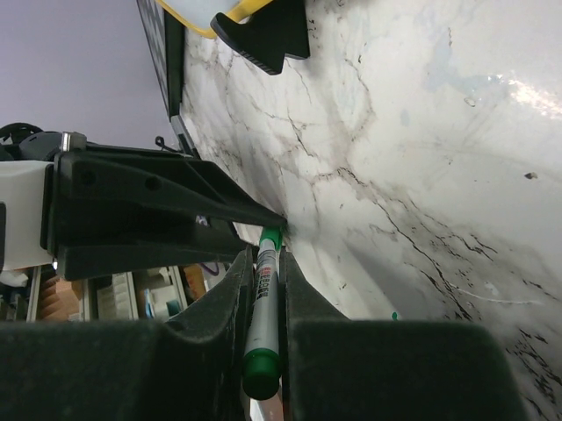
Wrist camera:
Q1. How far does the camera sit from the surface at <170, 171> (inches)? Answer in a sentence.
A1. The camera sees the surface at <170, 171> at a depth of 8.7 inches.

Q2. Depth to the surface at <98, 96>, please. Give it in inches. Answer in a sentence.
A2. The range from the camera to the surface at <98, 96> is 28.6 inches.

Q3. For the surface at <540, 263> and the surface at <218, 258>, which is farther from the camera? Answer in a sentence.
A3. Comparing the surface at <218, 258> and the surface at <540, 263>, the more distant object is the surface at <218, 258>.

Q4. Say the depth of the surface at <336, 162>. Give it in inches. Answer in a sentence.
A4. From where the picture was taken, the surface at <336, 162> is about 5.6 inches away.

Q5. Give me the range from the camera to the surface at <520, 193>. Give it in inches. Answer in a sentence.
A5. From the viewpoint of this photo, the surface at <520, 193> is 2.9 inches away.

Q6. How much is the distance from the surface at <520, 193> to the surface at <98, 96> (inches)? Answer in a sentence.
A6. Measured point to point, the surface at <520, 193> and the surface at <98, 96> are 32.5 inches apart.

